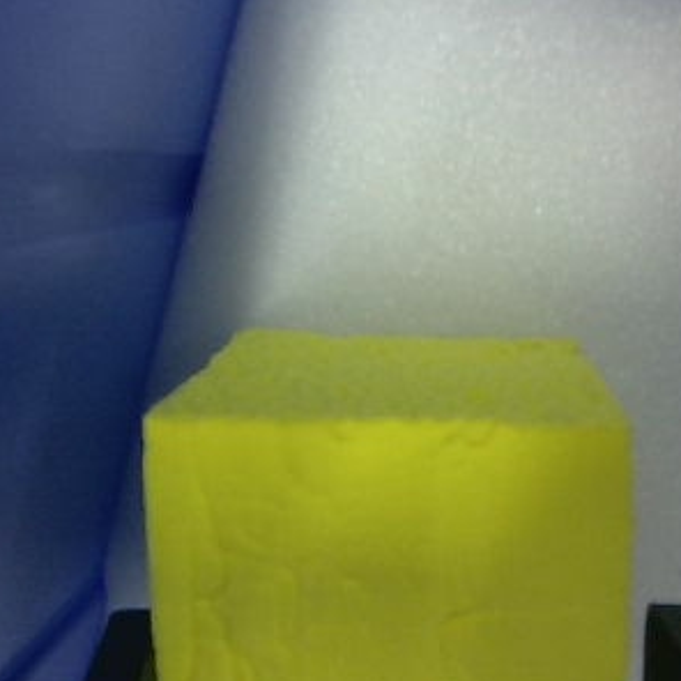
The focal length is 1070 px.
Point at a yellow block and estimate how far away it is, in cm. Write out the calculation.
Location: (385, 594)
Edges: (150, 575), (630, 584)
Span in the image = sqrt((630 - 150)**2 + (584 - 575)**2) = 480 px
Real span ~ 5.8 cm
Distance from the camera = focal length * real span / span in the image = 1070 * 5.8 / 480 = 12.9 cm
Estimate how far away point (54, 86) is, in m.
0.124
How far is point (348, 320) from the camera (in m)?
0.184
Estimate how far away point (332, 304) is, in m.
0.184
